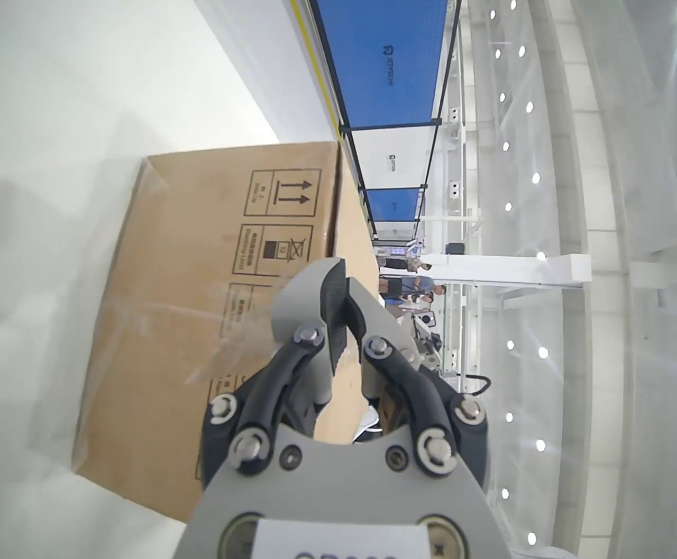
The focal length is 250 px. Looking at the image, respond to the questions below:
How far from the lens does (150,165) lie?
0.622 ft

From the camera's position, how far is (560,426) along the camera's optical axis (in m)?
4.46

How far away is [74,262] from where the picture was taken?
154mm

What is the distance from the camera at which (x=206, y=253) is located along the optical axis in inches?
6.33

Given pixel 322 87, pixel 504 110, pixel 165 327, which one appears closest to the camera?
pixel 165 327

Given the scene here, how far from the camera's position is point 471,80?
218.83 inches

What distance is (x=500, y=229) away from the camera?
5787 mm

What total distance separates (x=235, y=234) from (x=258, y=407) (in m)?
0.12

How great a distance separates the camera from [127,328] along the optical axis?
0.16 metres

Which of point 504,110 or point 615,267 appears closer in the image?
point 615,267

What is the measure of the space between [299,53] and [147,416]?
7.905 feet

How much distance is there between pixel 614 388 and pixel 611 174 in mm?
3598

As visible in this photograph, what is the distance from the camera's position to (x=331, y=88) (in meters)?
2.50

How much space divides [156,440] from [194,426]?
2.8 cm

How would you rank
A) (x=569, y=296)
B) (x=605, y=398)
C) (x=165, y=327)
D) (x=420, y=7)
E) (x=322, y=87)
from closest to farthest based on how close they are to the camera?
(x=165, y=327) < (x=420, y=7) < (x=322, y=87) < (x=605, y=398) < (x=569, y=296)

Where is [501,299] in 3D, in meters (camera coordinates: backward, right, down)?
(-5.854, 3.655, 0.466)

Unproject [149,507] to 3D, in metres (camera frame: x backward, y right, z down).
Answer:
(-0.134, -0.114, 0.132)

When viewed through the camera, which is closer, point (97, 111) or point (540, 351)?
point (97, 111)

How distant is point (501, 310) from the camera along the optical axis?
5.80m

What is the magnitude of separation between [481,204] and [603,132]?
2445 millimetres

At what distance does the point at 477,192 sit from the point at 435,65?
175.07 inches

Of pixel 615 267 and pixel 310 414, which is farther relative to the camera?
pixel 615 267

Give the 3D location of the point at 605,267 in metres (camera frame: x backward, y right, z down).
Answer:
(-4.026, 4.425, -0.202)
